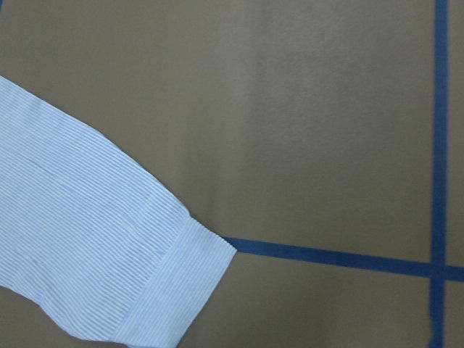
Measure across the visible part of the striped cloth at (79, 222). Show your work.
Real size ≈ 13.7 cm
Edges: (27, 297), (126, 156)
Apparent size = √((126 − 27)² + (297 − 156)²) = 172 px
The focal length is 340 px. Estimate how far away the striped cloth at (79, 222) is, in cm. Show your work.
Depth = focal length × real size / apparent size = 340 × 13.7 / 172 = 27.1 cm
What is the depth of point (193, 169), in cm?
26.6
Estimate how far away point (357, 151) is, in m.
0.249
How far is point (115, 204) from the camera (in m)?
0.272
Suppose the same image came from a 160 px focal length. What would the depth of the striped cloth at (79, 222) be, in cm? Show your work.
Depth = focal length × real size / apparent size = 160 × 13.7 / 172 = 12.7 cm
